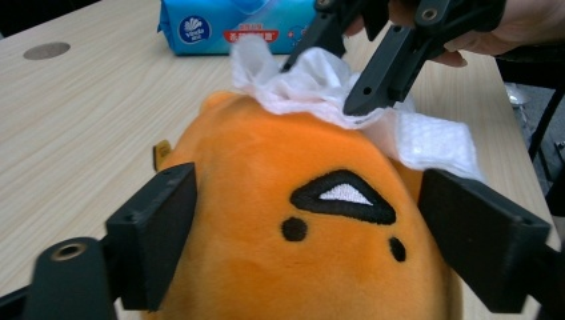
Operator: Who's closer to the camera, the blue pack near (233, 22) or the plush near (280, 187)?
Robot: plush
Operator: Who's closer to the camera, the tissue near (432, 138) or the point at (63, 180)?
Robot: tissue near (432, 138)
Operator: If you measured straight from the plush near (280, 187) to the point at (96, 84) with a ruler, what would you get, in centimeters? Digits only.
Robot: 30.0
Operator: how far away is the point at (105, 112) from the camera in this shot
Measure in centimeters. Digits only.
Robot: 26.1
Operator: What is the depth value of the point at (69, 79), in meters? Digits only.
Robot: 0.303
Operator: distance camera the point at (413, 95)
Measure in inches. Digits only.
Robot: 11.1
